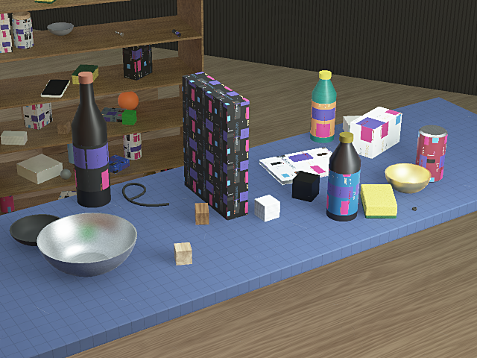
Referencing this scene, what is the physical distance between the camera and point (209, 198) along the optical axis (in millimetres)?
2128

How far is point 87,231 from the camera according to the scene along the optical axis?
1.970m

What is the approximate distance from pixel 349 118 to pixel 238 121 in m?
0.585

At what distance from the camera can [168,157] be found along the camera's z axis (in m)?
3.745

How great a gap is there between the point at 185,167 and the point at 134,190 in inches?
5.04

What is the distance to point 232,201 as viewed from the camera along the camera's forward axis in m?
2.061

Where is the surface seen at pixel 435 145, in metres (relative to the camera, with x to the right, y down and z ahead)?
(0.452, -0.078, 2.196)

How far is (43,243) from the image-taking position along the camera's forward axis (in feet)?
6.221

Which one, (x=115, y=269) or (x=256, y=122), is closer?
(x=115, y=269)

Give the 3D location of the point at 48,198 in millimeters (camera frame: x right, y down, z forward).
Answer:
(-753, 75, 3799)

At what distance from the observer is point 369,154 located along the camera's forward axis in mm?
2357

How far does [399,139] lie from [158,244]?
2.530ft

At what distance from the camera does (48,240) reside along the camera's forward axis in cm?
191.5

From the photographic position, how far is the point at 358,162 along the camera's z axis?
202.7cm

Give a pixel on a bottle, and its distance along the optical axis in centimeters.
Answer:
(343, 180), 203.1 centimeters

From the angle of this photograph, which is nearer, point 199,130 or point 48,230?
point 48,230

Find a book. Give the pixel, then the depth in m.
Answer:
(297,164), 2.303 m

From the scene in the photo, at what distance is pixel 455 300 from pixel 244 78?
7.069 ft

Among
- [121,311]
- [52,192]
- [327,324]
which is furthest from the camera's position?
[52,192]
